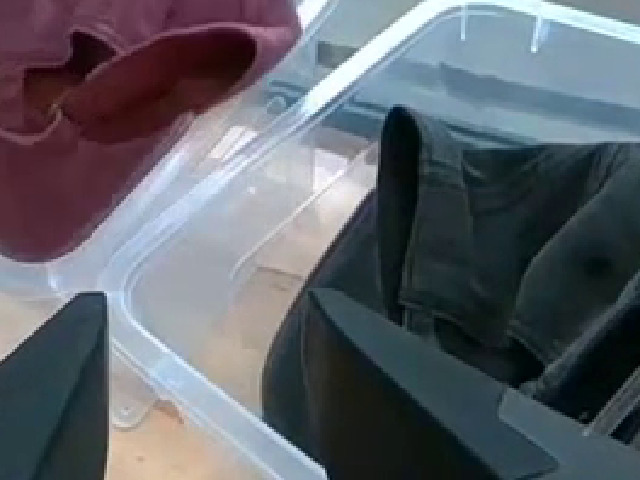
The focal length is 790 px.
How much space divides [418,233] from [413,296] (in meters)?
0.028

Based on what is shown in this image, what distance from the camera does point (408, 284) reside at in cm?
36.9

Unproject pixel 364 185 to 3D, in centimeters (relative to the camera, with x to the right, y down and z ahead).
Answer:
(2.1, -2.8, 41.2)

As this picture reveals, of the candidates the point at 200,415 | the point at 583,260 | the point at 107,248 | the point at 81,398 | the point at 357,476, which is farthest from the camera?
the point at 583,260

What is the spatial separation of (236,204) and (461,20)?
0.485 ft

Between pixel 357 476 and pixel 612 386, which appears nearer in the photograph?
pixel 357 476

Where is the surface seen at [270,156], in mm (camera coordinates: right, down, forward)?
(-22, -36, 341)

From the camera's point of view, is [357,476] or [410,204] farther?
[410,204]

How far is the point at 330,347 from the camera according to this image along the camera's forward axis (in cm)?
10.2

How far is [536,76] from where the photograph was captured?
1.301 feet

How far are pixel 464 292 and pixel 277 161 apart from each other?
0.337 ft

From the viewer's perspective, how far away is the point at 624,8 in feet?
7.134

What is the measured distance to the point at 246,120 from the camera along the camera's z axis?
353 millimetres

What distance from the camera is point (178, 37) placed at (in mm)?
260

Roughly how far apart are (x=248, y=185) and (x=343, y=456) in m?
0.246

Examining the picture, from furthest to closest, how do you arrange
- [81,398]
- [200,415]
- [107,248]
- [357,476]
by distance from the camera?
[107,248] → [200,415] → [357,476] → [81,398]

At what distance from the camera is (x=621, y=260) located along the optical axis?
1.132 ft

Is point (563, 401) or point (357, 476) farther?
point (563, 401)

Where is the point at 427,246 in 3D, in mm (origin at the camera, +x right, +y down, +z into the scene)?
(46, 2, 373)

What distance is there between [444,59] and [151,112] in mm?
174

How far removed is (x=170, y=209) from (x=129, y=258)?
28 mm

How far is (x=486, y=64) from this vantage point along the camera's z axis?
40.3cm

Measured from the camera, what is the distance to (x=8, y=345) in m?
0.430
